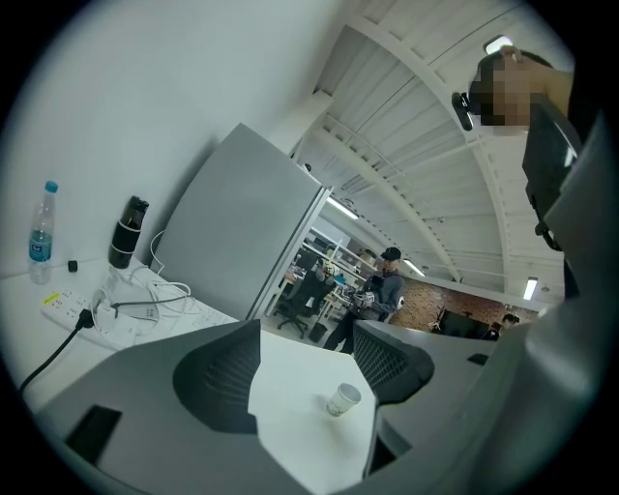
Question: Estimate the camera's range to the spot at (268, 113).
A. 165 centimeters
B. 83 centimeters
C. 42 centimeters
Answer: B. 83 centimeters

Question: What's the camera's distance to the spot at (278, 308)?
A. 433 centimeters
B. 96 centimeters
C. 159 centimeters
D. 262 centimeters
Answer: D. 262 centimeters

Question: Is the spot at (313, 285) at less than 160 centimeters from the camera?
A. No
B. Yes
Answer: A. No

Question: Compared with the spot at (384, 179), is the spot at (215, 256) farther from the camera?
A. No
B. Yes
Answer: A. No

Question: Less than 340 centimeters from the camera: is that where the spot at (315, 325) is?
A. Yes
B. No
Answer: A. Yes

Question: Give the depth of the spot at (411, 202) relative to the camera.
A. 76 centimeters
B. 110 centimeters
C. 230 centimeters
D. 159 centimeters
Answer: C. 230 centimeters

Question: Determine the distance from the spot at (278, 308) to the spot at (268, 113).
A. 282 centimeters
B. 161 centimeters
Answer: A. 282 centimeters

